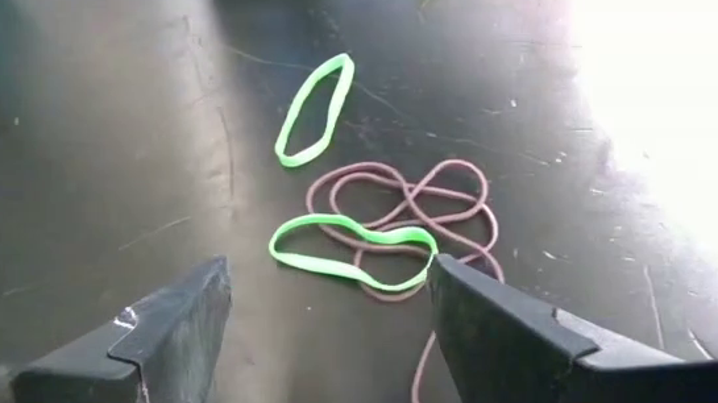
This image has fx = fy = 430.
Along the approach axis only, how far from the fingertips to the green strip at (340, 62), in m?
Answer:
That'd be 0.176 m.
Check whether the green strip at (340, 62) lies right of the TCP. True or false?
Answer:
True.
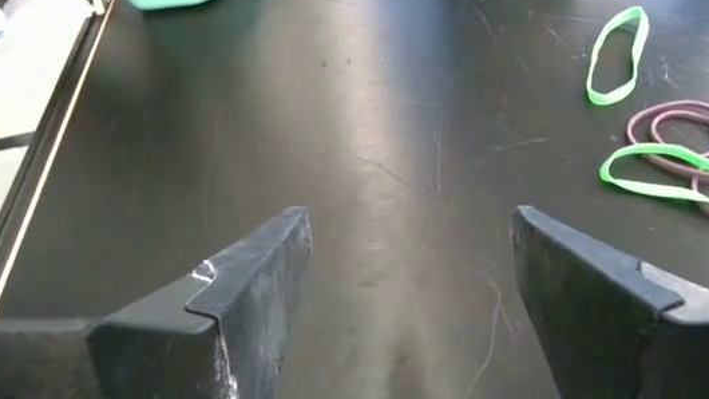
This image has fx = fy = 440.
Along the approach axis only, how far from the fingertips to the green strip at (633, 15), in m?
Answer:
That'd be 0.196 m.
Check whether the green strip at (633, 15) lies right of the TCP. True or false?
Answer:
True.
